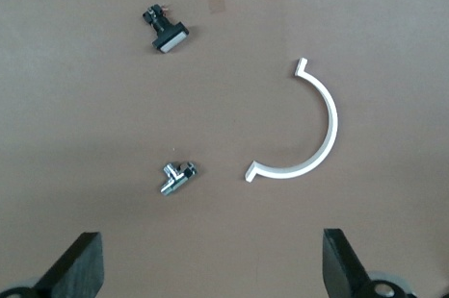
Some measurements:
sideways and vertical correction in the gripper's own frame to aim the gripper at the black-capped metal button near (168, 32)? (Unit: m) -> left by 0.087 metres, up by 0.123 metres
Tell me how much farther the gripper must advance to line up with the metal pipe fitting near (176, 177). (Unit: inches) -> around 14.5 inches
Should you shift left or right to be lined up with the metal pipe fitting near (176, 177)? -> left
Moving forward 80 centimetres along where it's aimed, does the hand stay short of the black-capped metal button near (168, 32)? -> no
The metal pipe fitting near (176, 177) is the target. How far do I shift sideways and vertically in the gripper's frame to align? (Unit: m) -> left by 0.079 metres, down by 0.085 metres
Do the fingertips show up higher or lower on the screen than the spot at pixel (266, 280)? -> higher
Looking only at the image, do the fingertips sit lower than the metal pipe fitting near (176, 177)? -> yes
